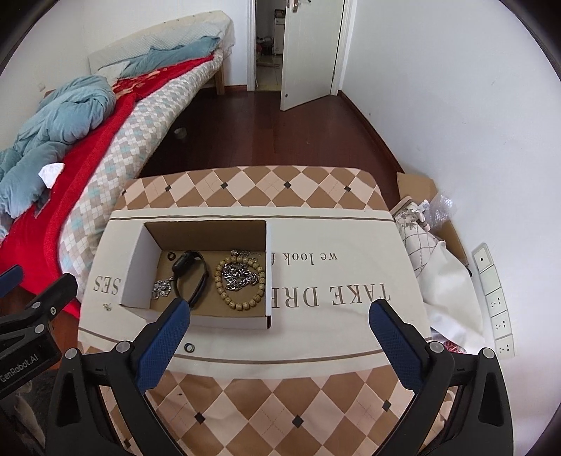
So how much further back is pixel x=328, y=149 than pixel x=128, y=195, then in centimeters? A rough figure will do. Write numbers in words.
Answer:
eighty-nine centimetres
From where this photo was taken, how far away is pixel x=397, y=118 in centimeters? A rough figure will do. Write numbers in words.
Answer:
one hundred four centimetres
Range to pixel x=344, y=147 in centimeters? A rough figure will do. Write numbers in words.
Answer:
one hundred thirty centimetres
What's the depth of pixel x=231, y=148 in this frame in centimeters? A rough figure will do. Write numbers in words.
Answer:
one hundred twenty-three centimetres
